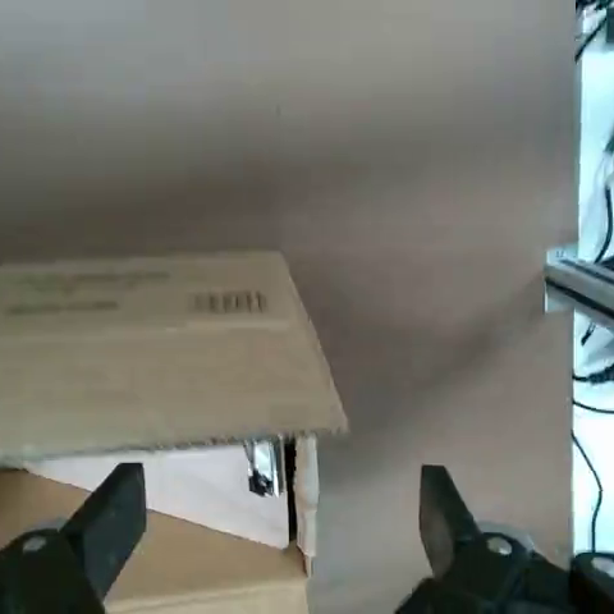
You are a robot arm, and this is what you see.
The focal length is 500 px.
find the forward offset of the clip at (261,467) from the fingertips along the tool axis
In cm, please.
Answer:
About 24.6 centimeters.
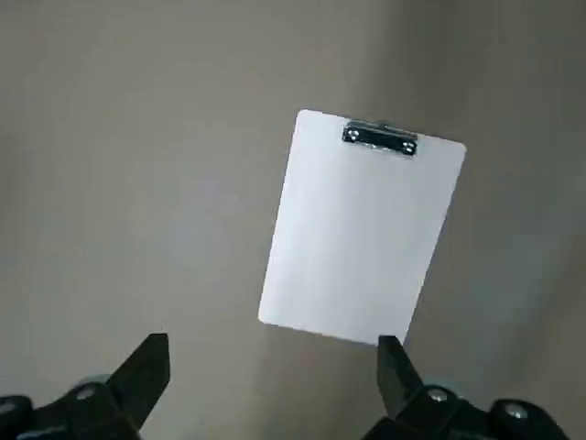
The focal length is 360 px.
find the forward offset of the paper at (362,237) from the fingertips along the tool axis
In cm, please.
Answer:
About 34.3 centimeters.
